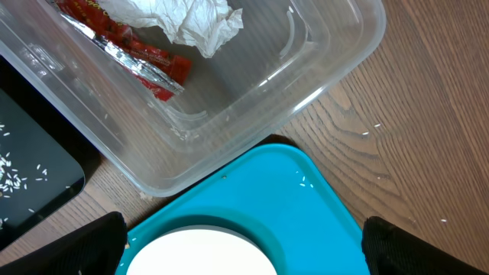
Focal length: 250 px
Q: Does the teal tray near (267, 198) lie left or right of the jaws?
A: right
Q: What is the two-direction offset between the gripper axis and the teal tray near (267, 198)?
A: 2.6 cm to the right, 11.7 cm down
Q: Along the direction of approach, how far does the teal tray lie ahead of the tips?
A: about 15.7 cm
